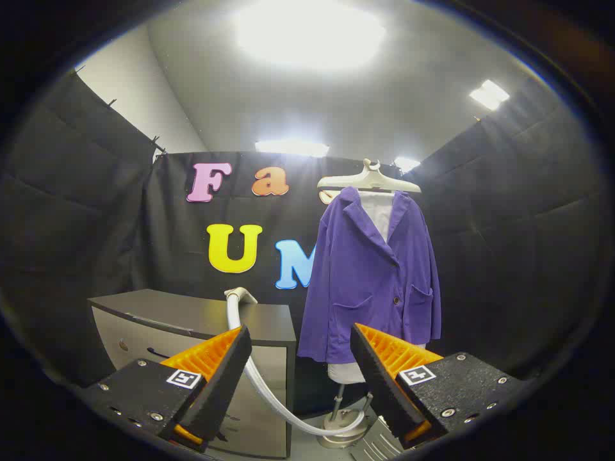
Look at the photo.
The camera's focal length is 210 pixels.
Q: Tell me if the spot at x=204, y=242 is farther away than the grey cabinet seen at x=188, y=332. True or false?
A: True
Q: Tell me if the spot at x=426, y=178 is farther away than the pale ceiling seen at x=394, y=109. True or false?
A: False
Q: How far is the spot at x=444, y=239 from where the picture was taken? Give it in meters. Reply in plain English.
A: The spot at x=444, y=239 has a depth from the camera of 0.993 m.
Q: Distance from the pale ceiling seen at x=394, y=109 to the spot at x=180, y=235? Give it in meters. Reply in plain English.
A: The Euclidean distance from the spot at x=180, y=235 to the pale ceiling seen at x=394, y=109 measures 2.774 m.
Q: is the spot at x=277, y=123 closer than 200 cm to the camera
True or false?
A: False
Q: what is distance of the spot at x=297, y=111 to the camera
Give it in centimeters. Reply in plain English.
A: Looking through the camera, the spot at x=297, y=111 is about 227.2 cm away.
